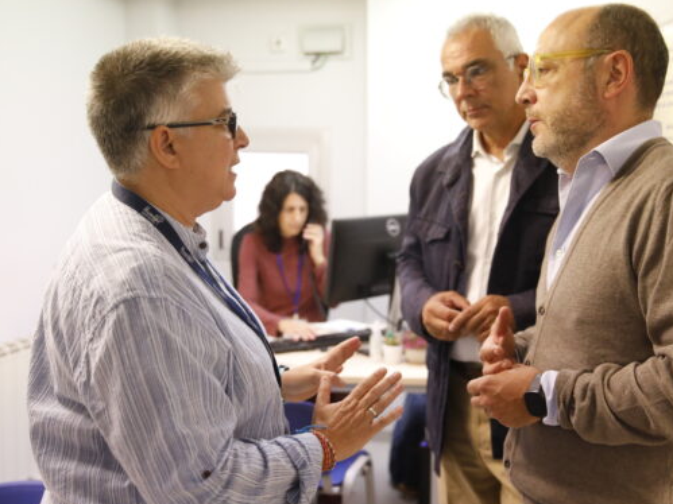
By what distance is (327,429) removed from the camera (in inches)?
47.2

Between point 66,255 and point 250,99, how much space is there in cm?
372

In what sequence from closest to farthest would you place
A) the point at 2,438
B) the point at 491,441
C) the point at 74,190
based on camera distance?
the point at 491,441 → the point at 2,438 → the point at 74,190

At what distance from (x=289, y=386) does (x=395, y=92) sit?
3.04 m

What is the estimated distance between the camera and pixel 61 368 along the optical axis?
1068mm

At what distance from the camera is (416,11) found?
13.3 feet

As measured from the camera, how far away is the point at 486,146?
75.5 inches

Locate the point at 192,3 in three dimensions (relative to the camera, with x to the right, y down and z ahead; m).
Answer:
(-0.97, -1.69, 4.74)

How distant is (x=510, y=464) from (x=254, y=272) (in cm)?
213

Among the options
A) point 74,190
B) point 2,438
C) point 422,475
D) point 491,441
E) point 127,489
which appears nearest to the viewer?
point 127,489

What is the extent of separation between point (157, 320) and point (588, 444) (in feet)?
2.48

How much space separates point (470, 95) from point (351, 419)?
102cm

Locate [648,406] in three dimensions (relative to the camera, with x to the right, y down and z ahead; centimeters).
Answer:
(47, 24, 101)

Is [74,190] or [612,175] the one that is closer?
[612,175]

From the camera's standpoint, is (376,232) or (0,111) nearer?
(376,232)

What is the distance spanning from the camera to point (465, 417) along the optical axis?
72.9 inches

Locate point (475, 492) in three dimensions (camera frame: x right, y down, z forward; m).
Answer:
(0.38, 0.67, 1.86)

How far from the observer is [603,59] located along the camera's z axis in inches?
47.6

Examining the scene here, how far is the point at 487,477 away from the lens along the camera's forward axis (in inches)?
72.5

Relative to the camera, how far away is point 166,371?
0.97m

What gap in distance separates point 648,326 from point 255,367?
0.63 m

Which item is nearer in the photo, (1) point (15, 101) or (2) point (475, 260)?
(2) point (475, 260)

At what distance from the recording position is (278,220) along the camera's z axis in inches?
133
